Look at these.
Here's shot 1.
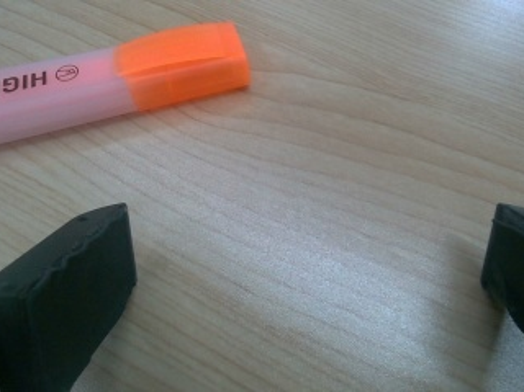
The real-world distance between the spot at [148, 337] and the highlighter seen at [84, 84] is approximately 79 millimetres.
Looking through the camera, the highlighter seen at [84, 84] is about 113 millimetres away.
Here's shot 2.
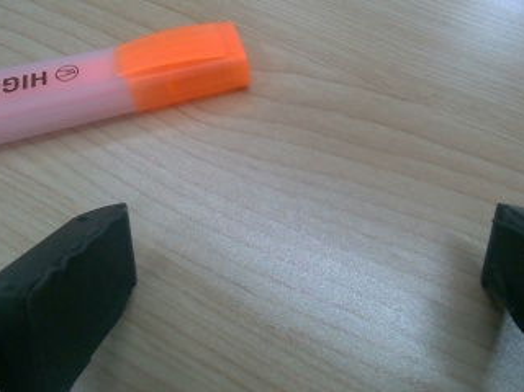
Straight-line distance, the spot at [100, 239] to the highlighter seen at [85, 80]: 67 millimetres.
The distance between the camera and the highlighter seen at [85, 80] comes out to 113 millimetres.
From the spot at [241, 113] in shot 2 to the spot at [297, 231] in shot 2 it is 46 millimetres.
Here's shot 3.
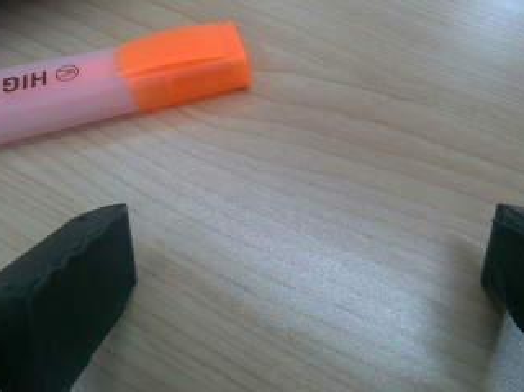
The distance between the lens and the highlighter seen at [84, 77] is 113 millimetres.
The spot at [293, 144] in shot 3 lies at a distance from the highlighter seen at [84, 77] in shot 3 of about 69 millimetres.
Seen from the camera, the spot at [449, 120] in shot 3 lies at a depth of 118 millimetres.
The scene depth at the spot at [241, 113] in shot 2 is 122 millimetres.
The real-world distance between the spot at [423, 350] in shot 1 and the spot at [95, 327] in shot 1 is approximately 76 millimetres.
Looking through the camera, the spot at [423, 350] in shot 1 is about 88 millimetres away.
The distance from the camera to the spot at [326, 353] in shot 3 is 88 millimetres.
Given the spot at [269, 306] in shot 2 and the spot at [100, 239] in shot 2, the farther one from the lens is the spot at [269, 306] in shot 2.
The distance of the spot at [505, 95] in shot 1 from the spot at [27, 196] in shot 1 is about 163 millimetres.
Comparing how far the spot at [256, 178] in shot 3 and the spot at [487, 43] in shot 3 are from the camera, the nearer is the spot at [256, 178] in shot 3.
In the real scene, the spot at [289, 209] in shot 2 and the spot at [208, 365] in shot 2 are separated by 47 millimetres, point to point.
